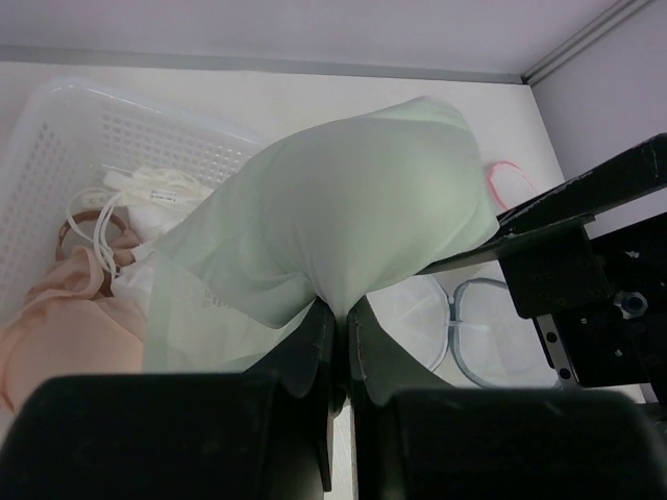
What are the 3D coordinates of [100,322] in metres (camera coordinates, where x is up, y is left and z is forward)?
(-0.062, 0.205, 0.348)

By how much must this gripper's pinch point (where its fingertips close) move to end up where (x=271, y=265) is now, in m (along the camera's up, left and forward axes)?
(0.014, 0.027, 0.007)

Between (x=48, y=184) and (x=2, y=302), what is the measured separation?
117 mm

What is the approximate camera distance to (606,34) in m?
0.766

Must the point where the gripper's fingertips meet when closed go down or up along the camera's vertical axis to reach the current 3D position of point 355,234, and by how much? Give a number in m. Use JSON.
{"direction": "up", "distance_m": 0.024}

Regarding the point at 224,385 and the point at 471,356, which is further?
the point at 471,356

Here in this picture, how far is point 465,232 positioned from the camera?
0.162 meters

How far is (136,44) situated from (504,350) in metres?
0.690

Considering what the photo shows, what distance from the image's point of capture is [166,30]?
50.7 centimetres

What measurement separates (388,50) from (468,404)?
0.731m

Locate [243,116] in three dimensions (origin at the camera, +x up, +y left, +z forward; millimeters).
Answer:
(187, 132, 563)

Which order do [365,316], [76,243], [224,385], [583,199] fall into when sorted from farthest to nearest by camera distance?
[76,243] > [583,199] > [365,316] > [224,385]

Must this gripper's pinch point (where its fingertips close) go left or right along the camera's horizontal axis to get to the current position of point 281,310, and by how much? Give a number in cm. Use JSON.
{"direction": "left", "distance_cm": 2.3}

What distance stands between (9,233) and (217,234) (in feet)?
0.946

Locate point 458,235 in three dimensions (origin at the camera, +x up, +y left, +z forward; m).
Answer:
(0.006, -0.046, 0.157)

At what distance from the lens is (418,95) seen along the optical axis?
720mm

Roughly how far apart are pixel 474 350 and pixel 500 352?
0.063 metres

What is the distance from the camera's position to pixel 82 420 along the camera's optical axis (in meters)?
0.032

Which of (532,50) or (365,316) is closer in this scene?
(365,316)

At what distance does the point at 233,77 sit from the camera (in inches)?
22.53

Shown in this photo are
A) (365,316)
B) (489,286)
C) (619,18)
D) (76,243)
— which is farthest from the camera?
(619,18)

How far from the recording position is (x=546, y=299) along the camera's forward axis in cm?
21.3

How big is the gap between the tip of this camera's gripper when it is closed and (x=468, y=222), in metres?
0.059

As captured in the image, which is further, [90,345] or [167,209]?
[167,209]

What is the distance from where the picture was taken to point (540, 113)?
0.908 m

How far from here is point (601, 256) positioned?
201 mm

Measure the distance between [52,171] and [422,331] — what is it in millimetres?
484
